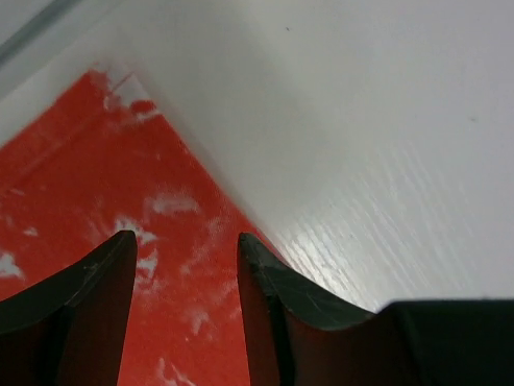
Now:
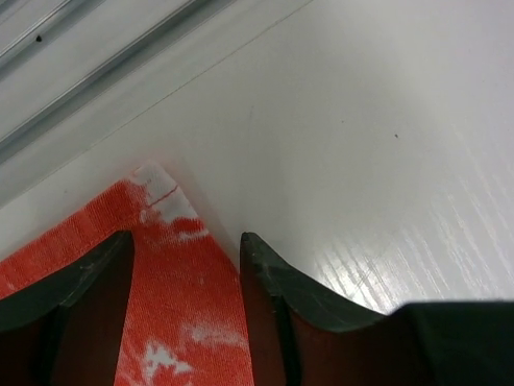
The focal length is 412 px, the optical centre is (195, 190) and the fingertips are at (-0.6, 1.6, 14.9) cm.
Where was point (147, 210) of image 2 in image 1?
[109, 96]
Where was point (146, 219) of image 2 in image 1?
[109, 106]
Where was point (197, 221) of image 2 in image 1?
[150, 101]
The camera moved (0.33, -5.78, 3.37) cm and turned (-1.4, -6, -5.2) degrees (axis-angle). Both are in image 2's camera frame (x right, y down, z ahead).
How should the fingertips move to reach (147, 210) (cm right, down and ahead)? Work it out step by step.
In image 1: (109, 96)
Lens distortion: small
Corrected for the turn = (109, 96) rotated by (1.4, 6, 5.2) degrees = (162, 81)
Parallax in y = 81 - 210 = -129 px
Pixels from centre = 81 - 190 = -109 px
Depth = (focal length · move down - pixels from centre · move ahead) / parallax = (412 · (-5.78) - (-109) · 3.37) / (-129) = (-2381.36 - (-367.33)) / (-129) = -2014.03 / (-129) = 15.6 cm
Right of the camera = (x - centre x) · depth / focal length = (147 - 195) · 15.6 / 412 = -1.8 cm
Down from the camera = (y - centre y) · depth / focal length = (210 - 190) · 15.6 / 412 = 0.8 cm
From the fingertips = (right, down, depth) - fingertips = (-1.8, 0.8, 15.6) - (-0.6, 1.6, 14.9) = (-1.2, -0.8, 0.7) cm
Would closing now pinch that exact spot? maybe
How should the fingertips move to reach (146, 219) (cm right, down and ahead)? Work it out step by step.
In image 1: (109, 106)
Lens distortion: small
Corrected for the turn = (109, 106) rotated by (1.4, 6, 5.2) degrees = (161, 91)
Parallax in y = 91 - 219 = -128 px
Pixels from centre = 91 - 190 = -99 px
Depth = (focal length · move down - pixels from centre · move ahead) / parallax = (412 · (-5.78) - (-99) · 3.37) / (-128) = (-2381.36 - (-333.63)) / (-128) = -2047.73 / (-128) = 16.0 cm
Right of the camera = (x - centre x) · depth / focal length = (146 - 195) · 16.0 / 412 = -1.9 cm
Down from the camera = (y - centre y) · depth / focal length = (219 - 190) · 16.0 / 412 = 1.1 cm
From the fingertips = (right, down, depth) - fingertips = (-1.9, 1.1, 16.0) - (-0.6, 1.6, 14.9) = (-1.3, -0.5, 1.1) cm
Would closing now pinch that exact spot? maybe
